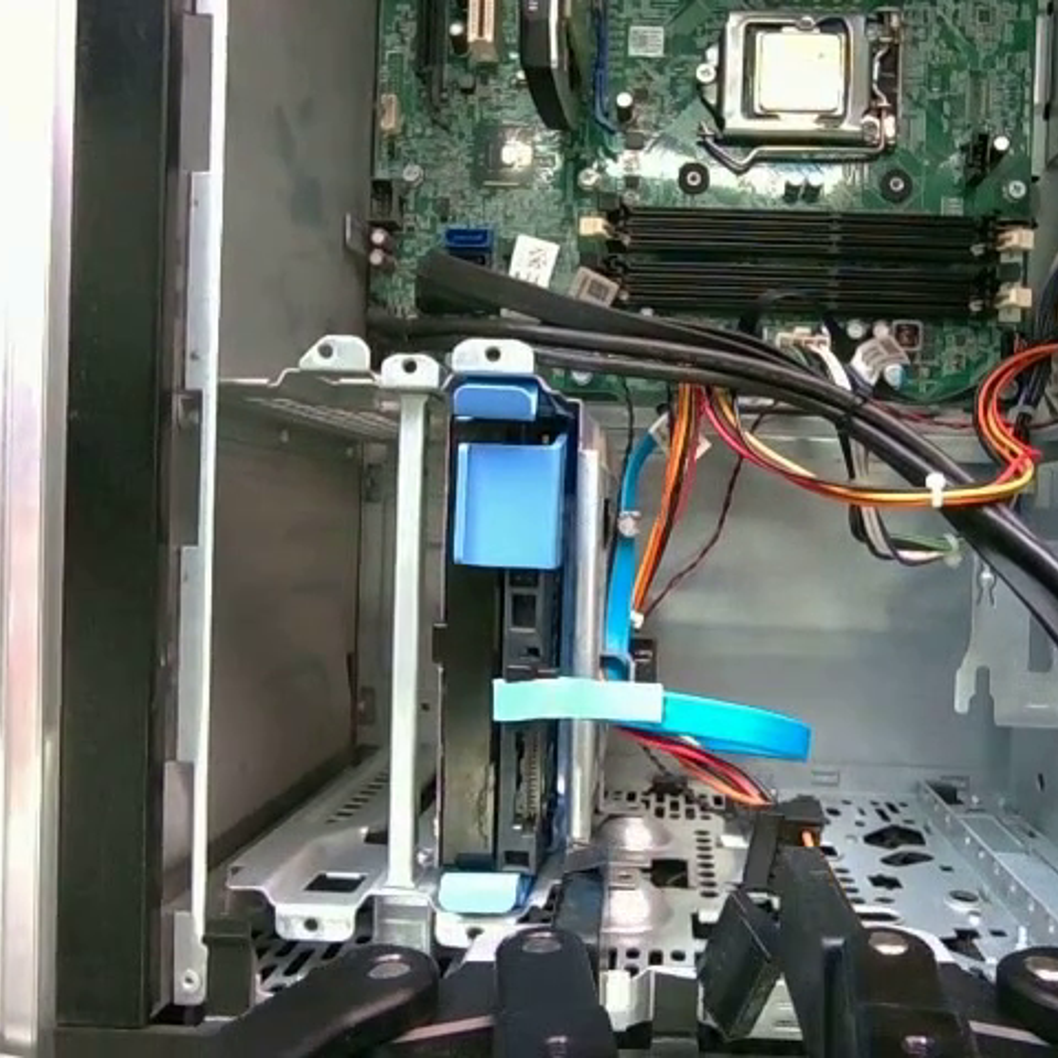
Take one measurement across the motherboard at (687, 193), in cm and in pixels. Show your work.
Physical size ≈ 24.1 cm
Endpoints: (374, 187), (1030, 201)
Size in the image = √((1030 - 374)² + (201 - 187)²) = 656 px
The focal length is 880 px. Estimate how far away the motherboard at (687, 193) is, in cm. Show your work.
Distance = focal length · physical size / size in the image = 880 · 24.1 / 656 = 32.3 cm
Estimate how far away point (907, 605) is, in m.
0.340
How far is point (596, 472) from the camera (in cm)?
19.6
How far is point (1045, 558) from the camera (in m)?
0.228
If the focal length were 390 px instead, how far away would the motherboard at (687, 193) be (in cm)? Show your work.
Distance = focal length · physical size / size in the image = 390 · 24.1 / 656 = 14.3 cm
